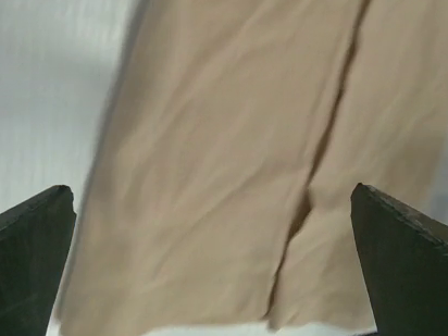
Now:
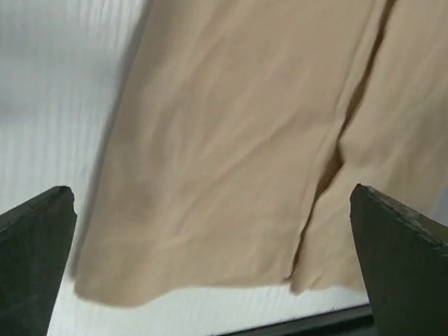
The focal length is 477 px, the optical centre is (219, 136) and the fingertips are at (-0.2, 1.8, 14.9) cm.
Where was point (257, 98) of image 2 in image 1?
[225, 153]
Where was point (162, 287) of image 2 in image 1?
[142, 328]
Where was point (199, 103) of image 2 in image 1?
[171, 160]
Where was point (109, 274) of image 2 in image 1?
[90, 318]
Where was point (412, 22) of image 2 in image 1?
[370, 78]
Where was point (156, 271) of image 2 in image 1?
[135, 313]
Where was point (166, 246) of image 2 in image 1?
[145, 290]
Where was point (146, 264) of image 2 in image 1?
[125, 307]
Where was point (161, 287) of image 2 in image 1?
[141, 328]
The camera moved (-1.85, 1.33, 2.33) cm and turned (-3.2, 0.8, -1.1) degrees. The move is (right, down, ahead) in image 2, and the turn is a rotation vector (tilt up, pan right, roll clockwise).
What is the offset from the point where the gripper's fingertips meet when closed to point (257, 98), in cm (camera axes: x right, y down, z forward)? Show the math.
In image 1: (225, 153)
Lens distortion: small
Without the rotation = (225, 153) rotated by (3.2, -0.8, 1.1) degrees = (218, 126)
Disparity in x = 218 - 257 = -39 px
Pixels from centre = 218 - 219 = -1 px
Depth = (focal length * move right - pixels from centre * move ahead) / disparity = (477 * (-1.85) - (-1) * 2.33) / (-39) = (-882.45 - (-2.33)) / (-39) = -880.12 / (-39) = 22.6 cm
Right of the camera = (x - centre x) * depth / focal length = (257 - 219) * 22.6 / 477 = 1.8 cm
Down from the camera = (y - centre y) * depth / focal length = (98 - 136) * 22.6 / 477 = -1.8 cm
Offset = (right, down, depth) - fingertips = (1.8, -1.8, 22.6) - (-0.2, 1.8, 14.9) = (2.0, -3.6, 7.7) cm
If I closed now, would that point be between the fingertips? no
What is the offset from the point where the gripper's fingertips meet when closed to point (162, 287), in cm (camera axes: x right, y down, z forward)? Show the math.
In image 1: (142, 328)
Lens distortion: small
Without the rotation = (142, 328) rotated by (3.2, -0.8, 1.1) degrees = (133, 297)
Disparity in x = 133 - 162 = -29 px
Pixels from centre = 133 - 219 = -86 px
Depth = (focal length * move right - pixels from centre * move ahead) / disparity = (477 * (-1.85) - (-86) * 2.33) / (-29) = (-882.45 - (-200.38)) / (-29) = -682.07 / (-29) = 23.5 cm
Right of the camera = (x - centre x) * depth / focal length = (162 - 219) * 23.5 / 477 = -2.8 cm
Down from the camera = (y - centre y) * depth / focal length = (287 - 136) * 23.5 / 477 = 7.4 cm
Offset = (right, down, depth) - fingertips = (-2.8, 7.4, 23.5) - (-0.2, 1.8, 14.9) = (-2.6, 5.6, 8.6) cm
If I closed now, would that point be between the fingertips? no
